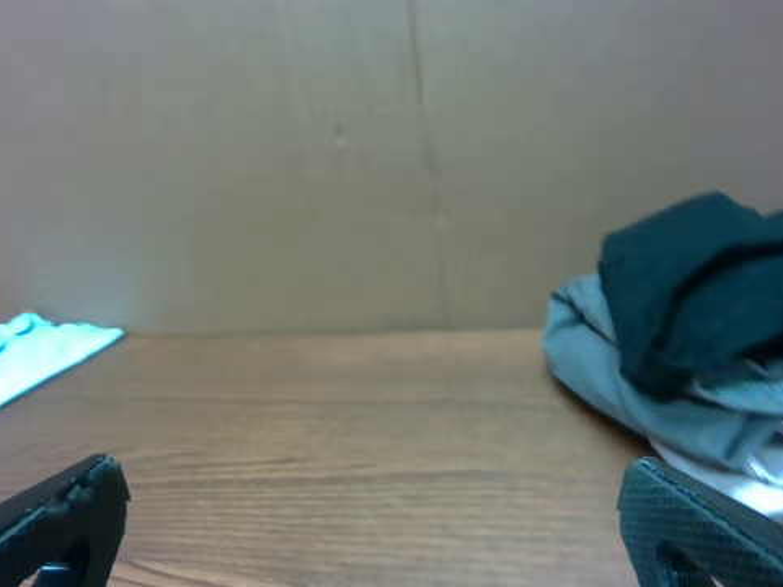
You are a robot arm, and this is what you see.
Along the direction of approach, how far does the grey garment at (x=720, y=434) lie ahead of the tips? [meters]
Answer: Approximately 0.181 meters.
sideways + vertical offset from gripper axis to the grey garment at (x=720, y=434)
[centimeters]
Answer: Move the gripper 20.8 centimeters to the right and 13.8 centimeters down.
